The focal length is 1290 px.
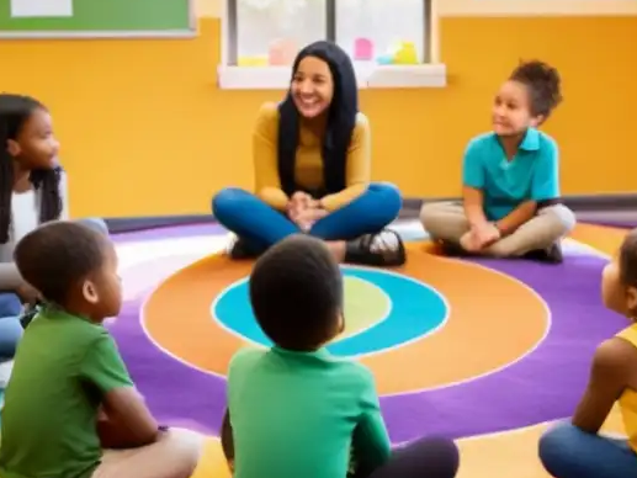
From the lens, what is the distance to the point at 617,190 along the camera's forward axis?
767 cm

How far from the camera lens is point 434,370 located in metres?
4.42

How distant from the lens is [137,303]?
5374 mm

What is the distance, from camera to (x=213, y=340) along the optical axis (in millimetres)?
4796

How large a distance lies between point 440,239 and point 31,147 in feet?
7.35

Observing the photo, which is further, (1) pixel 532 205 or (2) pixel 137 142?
(2) pixel 137 142

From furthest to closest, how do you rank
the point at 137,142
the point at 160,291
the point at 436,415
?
the point at 137,142 → the point at 160,291 → the point at 436,415

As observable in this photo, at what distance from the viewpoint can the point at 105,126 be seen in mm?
7138

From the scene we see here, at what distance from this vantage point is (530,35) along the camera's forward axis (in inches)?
293

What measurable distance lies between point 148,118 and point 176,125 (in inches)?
6.2

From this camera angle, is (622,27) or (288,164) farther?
(622,27)

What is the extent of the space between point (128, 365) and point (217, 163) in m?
2.89

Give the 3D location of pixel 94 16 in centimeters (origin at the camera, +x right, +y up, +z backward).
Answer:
(-121, 120, -701)

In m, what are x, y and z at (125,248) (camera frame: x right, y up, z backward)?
(-0.97, -0.05, -6.56)

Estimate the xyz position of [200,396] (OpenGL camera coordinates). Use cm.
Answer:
(-38, -51, -420)

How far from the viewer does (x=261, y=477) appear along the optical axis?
2.72 metres

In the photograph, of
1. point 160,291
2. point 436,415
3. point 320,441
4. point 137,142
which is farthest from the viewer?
point 137,142

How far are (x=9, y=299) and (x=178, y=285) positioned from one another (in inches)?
44.2

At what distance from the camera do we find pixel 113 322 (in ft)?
16.7

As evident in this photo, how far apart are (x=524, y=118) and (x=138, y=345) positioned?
2.20m

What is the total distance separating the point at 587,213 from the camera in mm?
7541

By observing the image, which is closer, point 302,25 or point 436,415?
point 436,415

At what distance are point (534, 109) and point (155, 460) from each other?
3.30 m
